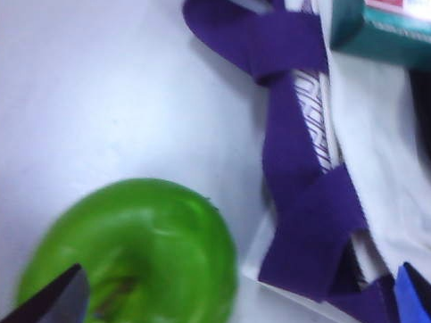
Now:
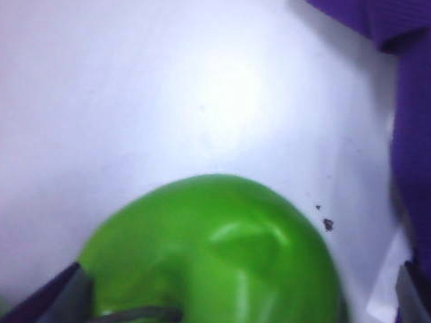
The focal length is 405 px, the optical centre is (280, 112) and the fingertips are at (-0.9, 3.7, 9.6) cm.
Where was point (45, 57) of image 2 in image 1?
out of view
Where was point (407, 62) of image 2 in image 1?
[274, 93]
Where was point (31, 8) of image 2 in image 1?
out of view
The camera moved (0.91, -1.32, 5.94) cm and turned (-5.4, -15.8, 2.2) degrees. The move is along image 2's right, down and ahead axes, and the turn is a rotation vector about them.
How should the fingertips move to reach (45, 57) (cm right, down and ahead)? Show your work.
In image 1: out of view, so can't triangulate
Depth by eye ≈ 19.0 cm
Right of the camera = (x - centre x) × depth / focal length = (45 - 280) × 19.0 / 405 = -11.0 cm
Down from the camera = (y - centre y) × depth / focal length = (57 - 112) × 19.0 / 405 = -2.6 cm
From the fingertips = (right, down, depth) - fingertips = (-11.0, -2.6, 19.0) - (-0.9, 3.7, 9.6) = (-10.1, -6.3, 9.4) cm
Would closing now pinch that exact spot? no
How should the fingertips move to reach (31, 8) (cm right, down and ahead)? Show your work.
In image 1: out of view, so can't triangulate
Depth by eye ≈ 19.9 cm
Right of the camera = (x - centre x) × depth / focal length = (31 - 280) × 19.9 / 405 = -12.2 cm
Down from the camera = (y - centre y) × depth / focal length = (8 - 112) × 19.9 / 405 = -5.1 cm
From the fingertips = (right, down, depth) - fingertips = (-12.2, -5.1, 19.9) - (-0.9, 3.7, 9.6) = (-11.3, -8.8, 10.3) cm
Would closing now pinch that exact spot? no
